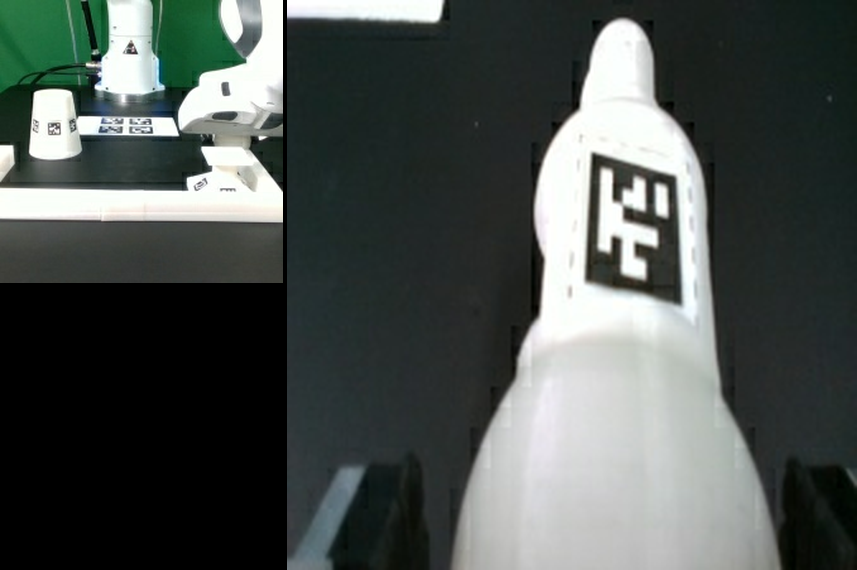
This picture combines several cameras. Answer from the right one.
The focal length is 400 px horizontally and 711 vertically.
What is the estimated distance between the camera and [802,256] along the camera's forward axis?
0.128 metres

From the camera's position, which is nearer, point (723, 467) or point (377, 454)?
point (723, 467)

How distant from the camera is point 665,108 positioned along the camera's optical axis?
145mm

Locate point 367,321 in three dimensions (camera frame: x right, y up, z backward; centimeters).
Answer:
(-6.7, -0.7, -13.0)

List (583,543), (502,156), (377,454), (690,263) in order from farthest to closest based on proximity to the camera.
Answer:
(502,156) → (377,454) → (690,263) → (583,543)

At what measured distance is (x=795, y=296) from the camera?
0.408 feet

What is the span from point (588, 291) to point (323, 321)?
0.100 meters

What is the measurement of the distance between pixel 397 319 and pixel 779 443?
0.383 ft

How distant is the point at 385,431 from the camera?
0.394ft

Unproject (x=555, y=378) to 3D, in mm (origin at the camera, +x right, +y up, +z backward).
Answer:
(-4, -9, -69)

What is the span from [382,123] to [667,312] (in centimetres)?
12.2

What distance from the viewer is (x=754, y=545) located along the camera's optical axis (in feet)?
0.202

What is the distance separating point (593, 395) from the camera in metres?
0.065

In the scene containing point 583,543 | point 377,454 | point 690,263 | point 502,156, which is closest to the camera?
point 583,543

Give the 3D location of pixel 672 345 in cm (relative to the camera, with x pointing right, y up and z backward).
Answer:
(1.8, -0.7, -7.4)

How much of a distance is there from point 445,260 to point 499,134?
0.033 meters

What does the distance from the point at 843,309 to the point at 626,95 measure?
0.253ft

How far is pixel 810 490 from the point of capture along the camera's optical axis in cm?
7.4

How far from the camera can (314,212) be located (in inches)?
5.60

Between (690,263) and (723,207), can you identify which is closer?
(690,263)

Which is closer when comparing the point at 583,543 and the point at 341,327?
the point at 583,543

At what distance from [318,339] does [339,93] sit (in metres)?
0.059

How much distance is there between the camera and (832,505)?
71 mm
